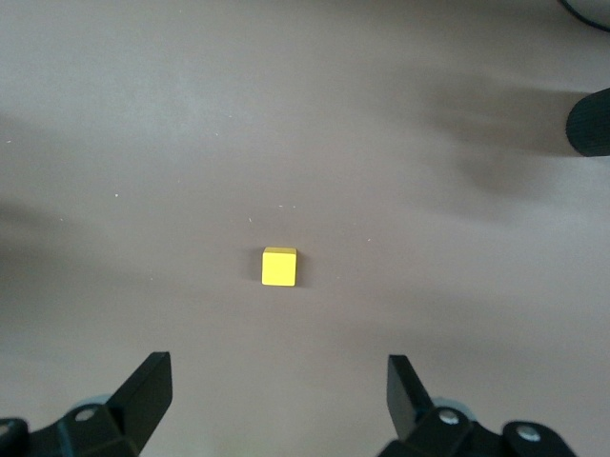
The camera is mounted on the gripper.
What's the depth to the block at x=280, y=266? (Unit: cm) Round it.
About 56 centimetres.
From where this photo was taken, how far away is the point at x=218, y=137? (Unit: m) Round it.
About 0.58 metres.
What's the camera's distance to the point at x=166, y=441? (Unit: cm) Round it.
About 65 centimetres.
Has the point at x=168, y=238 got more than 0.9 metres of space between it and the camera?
No.
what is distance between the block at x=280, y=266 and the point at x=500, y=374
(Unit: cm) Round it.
About 42 centimetres.
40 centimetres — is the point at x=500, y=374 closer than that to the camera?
No.
